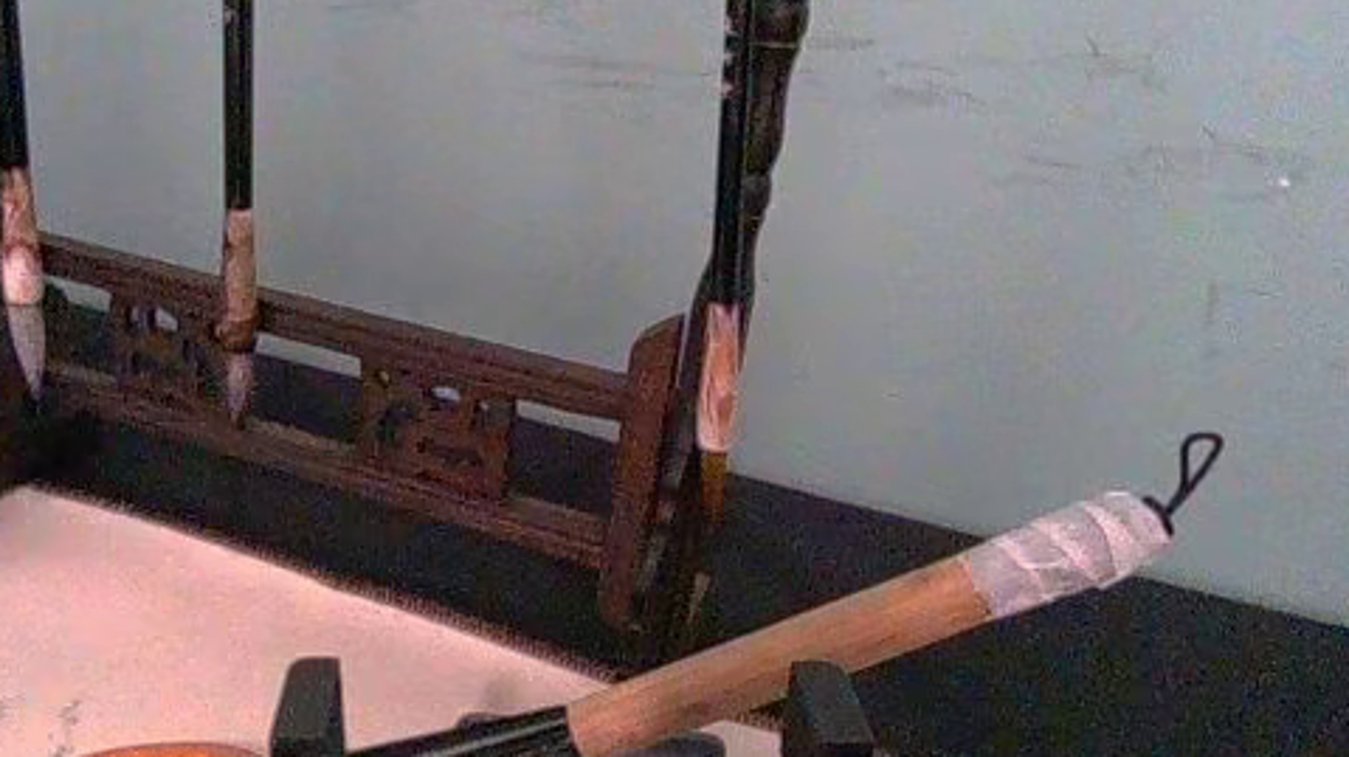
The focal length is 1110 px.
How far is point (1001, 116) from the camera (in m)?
0.39
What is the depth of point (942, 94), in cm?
39.4
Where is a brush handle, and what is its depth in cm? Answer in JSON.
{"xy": [1080, 547], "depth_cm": 19.8}
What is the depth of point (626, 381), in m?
0.29
